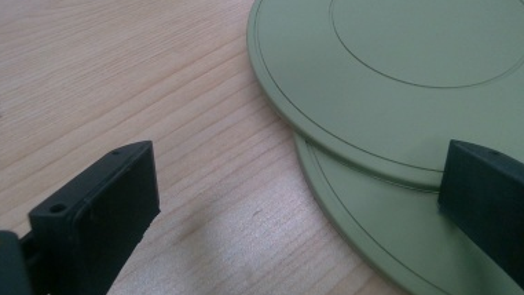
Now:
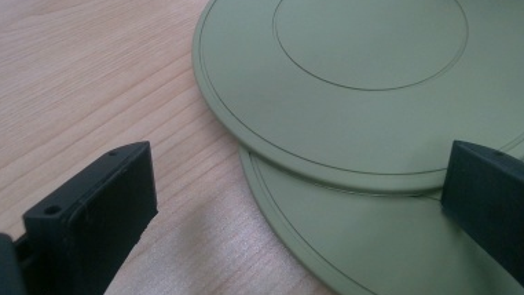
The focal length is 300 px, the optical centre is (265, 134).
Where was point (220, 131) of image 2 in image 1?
[272, 117]
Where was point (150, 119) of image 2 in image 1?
[201, 101]
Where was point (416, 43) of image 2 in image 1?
[477, 40]
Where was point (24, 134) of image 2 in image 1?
[76, 108]
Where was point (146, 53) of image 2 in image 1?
[195, 35]
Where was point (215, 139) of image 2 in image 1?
[266, 125]
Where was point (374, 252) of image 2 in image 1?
[436, 245]
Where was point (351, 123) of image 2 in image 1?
[412, 116]
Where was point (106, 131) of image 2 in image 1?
[157, 110]
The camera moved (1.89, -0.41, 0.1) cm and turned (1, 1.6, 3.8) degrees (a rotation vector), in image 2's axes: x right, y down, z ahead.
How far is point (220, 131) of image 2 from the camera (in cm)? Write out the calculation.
In image 1: (272, 117)
Lens distortion: small
Corrected for the turn = (272, 117) rotated by (-1, -1.6, -3.8) degrees = (263, 122)
Disparity in x = 263 - 220 = 43 px
Pixels from centre = 263 - 265 = -2 px
Depth = (focal length * move right - pixels from centre * move ahead) / disparity = (300 * 1.89 - (-2) * 0.1) / 43 = (567 - (-0.2)) / 43 = 567.2 / 43 = 13.2 cm
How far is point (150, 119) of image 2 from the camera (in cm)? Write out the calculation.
In image 1: (201, 101)
Lens distortion: small
Corrected for the turn = (201, 101) rotated by (-1, -1.6, -3.8) degrees = (190, 111)
Disparity in x = 190 - 150 = 40 px
Pixels from centre = 190 - 265 = -75 px
Depth = (focal length * move right - pixels from centre * move ahead) / disparity = (300 * 1.89 - (-75) * 0.1) / 40 = (567 - (-7.5)) / 40 = 574.5 / 40 = 14.4 cm
